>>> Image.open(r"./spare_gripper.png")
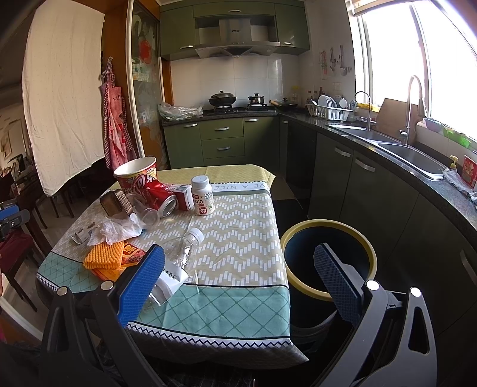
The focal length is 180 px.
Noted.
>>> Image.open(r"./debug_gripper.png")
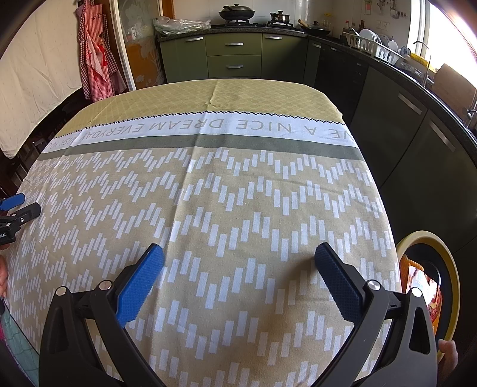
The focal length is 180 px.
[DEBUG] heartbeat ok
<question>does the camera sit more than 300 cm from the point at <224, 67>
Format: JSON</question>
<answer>{"result": false}</answer>
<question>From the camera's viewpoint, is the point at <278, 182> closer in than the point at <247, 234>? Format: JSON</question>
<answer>{"result": false}</answer>
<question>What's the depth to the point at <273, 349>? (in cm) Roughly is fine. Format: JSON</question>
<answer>{"result_cm": 8}</answer>
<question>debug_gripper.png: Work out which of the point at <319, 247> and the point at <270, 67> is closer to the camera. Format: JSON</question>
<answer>{"result": "point at <319, 247>"}</answer>
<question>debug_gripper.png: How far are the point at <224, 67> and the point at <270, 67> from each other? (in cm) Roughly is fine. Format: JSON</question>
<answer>{"result_cm": 41}</answer>
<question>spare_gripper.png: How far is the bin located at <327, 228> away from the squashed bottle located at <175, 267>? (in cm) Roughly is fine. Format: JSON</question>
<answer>{"result_cm": 37}</answer>
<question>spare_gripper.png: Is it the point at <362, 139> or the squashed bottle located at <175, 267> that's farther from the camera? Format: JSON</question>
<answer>{"result": "point at <362, 139>"}</answer>
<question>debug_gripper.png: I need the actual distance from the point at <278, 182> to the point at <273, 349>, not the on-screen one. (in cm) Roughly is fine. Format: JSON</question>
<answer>{"result_cm": 12}</answer>
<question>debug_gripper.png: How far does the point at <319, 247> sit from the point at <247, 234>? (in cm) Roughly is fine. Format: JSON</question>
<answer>{"result_cm": 5}</answer>
